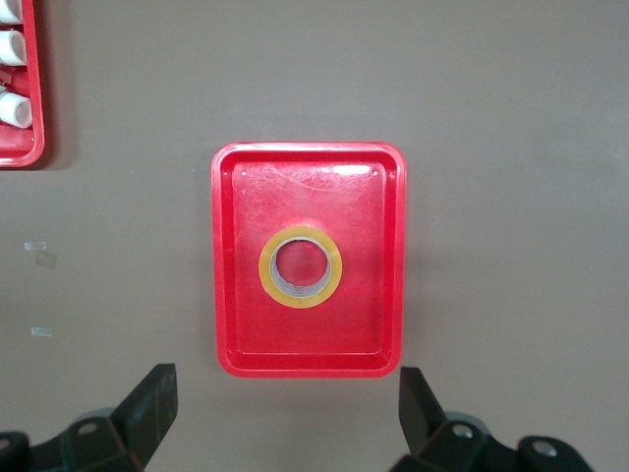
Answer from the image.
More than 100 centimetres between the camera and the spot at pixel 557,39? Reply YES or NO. NO
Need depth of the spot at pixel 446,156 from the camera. Close to 54.0 centimetres.
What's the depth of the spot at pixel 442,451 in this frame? About 9.7 centimetres.
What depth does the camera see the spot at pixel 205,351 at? Close to 57.4 centimetres.
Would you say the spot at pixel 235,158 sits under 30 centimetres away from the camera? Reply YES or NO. NO
